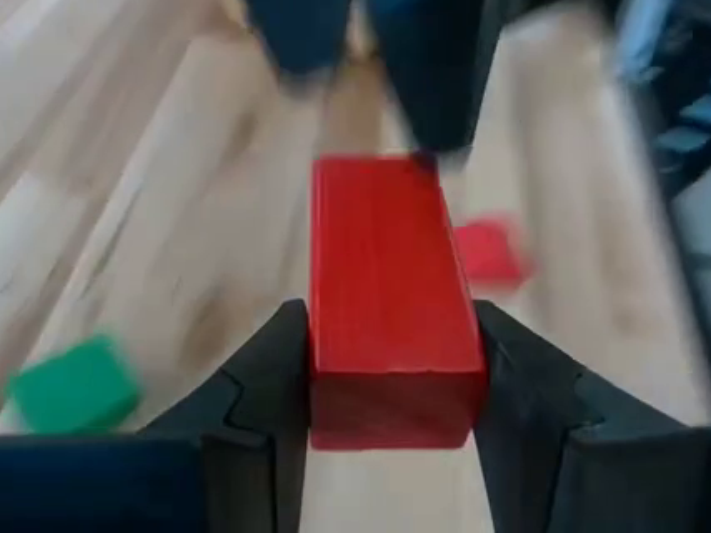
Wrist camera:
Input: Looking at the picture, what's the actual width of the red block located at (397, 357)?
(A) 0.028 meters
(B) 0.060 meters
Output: A
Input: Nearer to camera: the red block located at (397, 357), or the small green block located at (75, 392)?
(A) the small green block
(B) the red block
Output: B
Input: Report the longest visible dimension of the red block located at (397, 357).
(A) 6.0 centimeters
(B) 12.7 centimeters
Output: A
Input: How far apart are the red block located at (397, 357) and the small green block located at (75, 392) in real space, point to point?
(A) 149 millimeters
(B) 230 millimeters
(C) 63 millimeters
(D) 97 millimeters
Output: A
